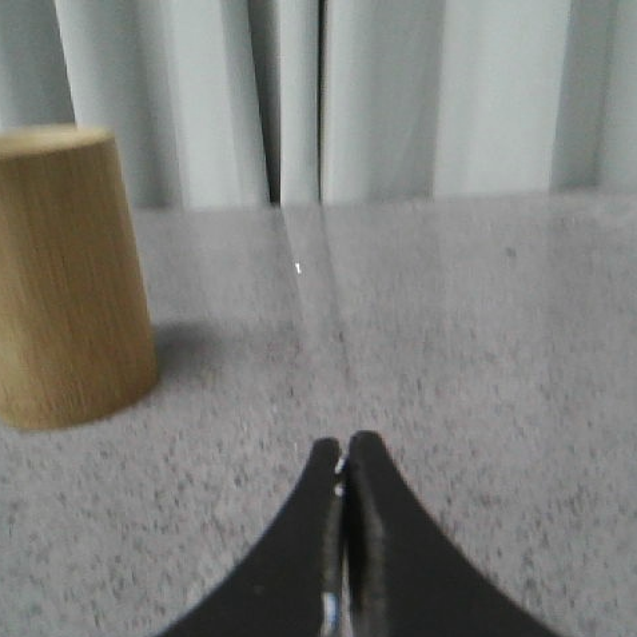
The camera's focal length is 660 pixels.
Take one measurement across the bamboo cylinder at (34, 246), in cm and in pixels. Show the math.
Real span: about 14.4 cm
Endpoints: (10, 132), (72, 424)
Span in the image = sqrt((72 - 10)^2 + (424 - 132)^2) = 299 px
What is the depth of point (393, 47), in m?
0.636
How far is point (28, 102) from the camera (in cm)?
67.2
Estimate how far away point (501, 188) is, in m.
0.685
